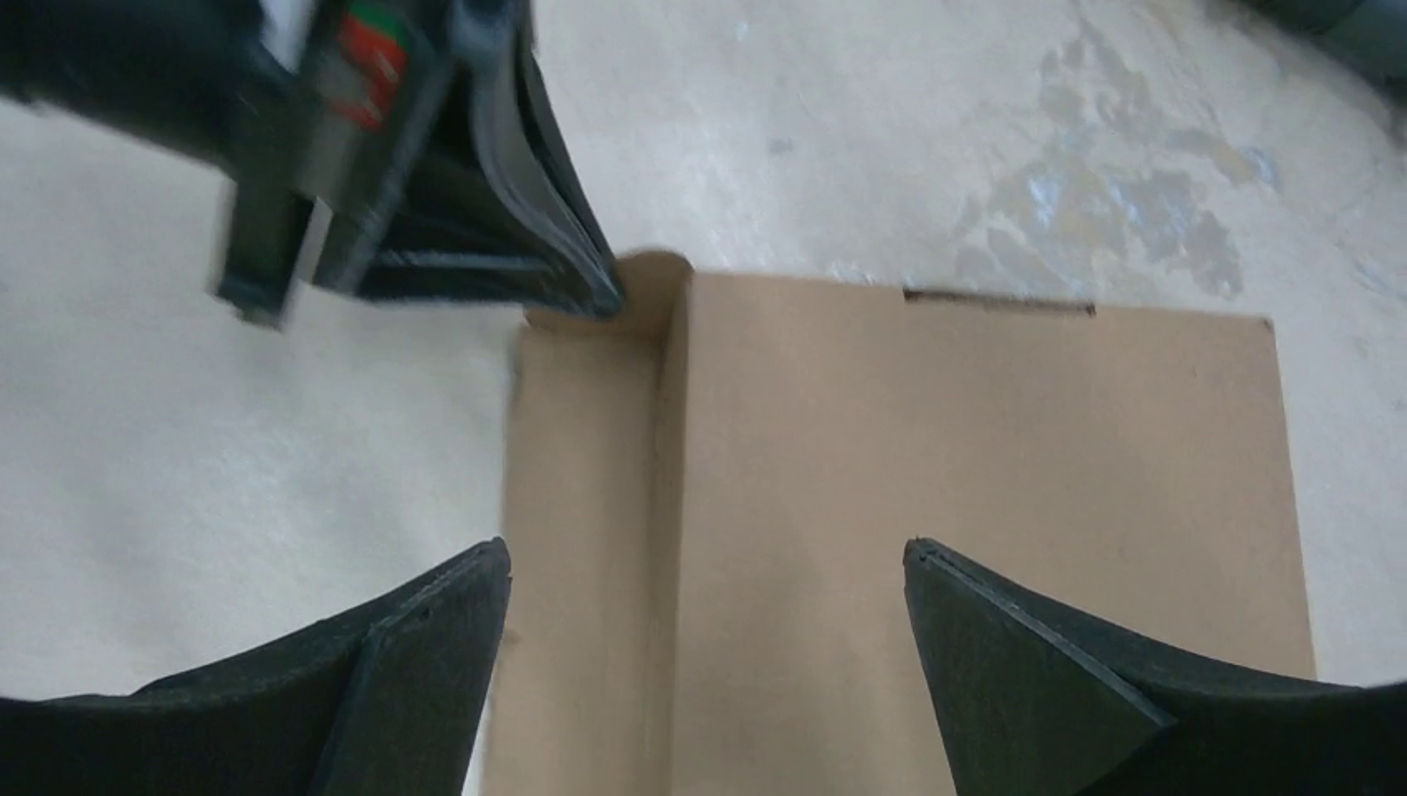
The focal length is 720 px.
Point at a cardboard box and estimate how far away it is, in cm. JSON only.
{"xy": [788, 423], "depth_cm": 19.6}
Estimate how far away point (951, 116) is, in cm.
29.1
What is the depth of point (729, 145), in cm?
27.9
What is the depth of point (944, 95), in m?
0.293
